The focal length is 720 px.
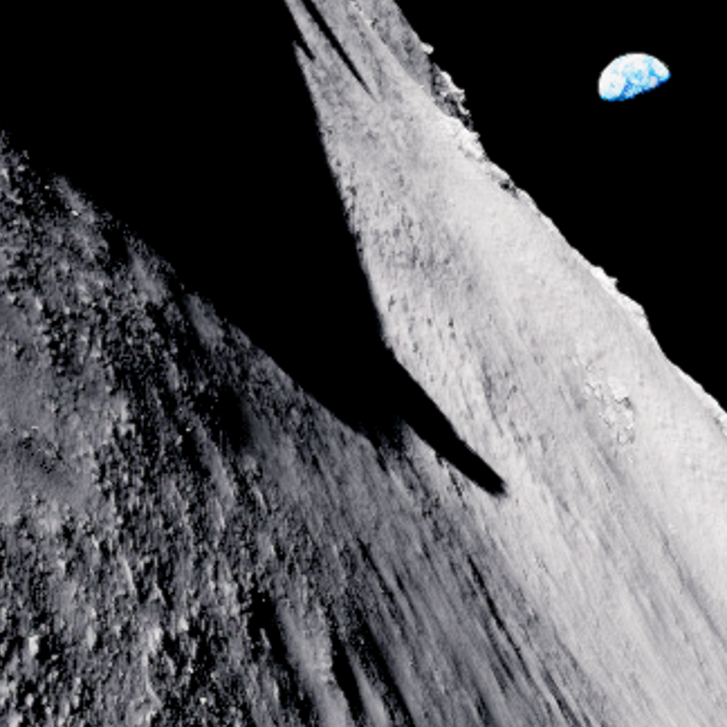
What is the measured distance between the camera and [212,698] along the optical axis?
3746 millimetres

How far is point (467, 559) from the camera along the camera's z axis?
18.8m

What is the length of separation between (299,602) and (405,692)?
6.14 ft

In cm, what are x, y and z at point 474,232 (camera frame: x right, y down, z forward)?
(1062, -1278, 6818)

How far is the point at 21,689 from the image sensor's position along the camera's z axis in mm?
2583

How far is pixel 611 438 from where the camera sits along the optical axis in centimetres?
6080

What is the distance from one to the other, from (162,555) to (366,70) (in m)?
74.4

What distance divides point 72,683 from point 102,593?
537mm

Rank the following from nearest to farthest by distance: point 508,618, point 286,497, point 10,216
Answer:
point 10,216 < point 286,497 < point 508,618

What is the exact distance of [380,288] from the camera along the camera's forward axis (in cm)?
3533

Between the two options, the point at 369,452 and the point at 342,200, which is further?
the point at 342,200

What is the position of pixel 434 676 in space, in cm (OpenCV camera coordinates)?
(77, 340, 826)

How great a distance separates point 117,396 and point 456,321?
3947 centimetres

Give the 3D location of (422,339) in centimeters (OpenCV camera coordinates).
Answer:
(300, -132, 3658)

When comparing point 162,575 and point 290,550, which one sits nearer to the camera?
point 162,575

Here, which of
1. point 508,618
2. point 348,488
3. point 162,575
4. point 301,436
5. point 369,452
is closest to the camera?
point 162,575

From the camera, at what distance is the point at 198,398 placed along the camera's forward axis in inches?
247

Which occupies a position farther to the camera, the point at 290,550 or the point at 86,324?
the point at 290,550

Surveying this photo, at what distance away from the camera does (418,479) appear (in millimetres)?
20525

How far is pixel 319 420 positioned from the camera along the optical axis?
12088mm

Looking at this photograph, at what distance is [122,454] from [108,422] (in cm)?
22

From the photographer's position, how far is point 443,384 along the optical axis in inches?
1372

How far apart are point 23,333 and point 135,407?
1.07m
